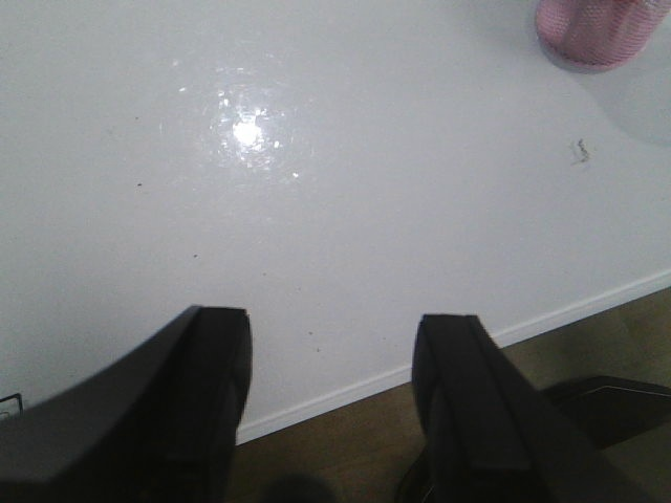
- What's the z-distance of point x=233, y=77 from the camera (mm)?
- 397 mm
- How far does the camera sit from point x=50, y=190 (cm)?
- 38.3 cm
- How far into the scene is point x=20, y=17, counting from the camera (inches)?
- 17.0 in
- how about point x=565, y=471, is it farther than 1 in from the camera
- yes
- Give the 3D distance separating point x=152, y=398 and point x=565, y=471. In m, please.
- 0.061 m
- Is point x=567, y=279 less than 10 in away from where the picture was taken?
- no
